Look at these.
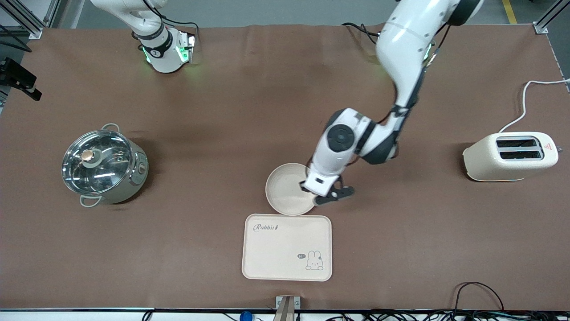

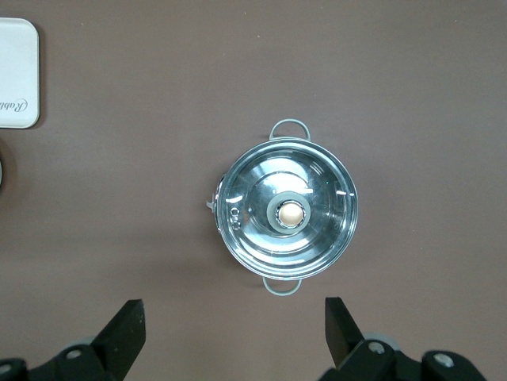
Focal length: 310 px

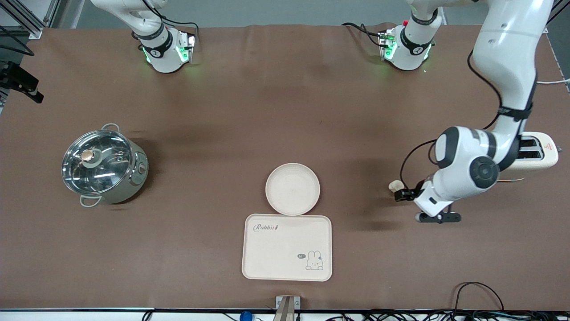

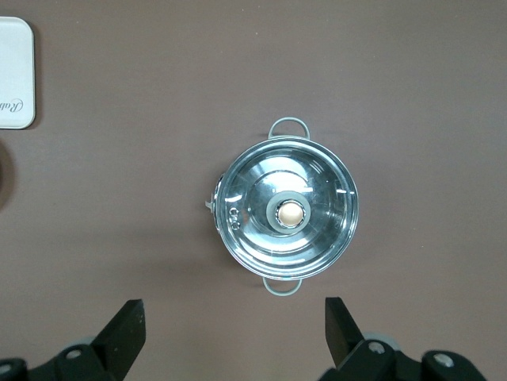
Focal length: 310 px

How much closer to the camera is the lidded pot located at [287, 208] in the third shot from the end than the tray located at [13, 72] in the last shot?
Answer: 5.5 in
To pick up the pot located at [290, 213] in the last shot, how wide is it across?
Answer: 10.0 in
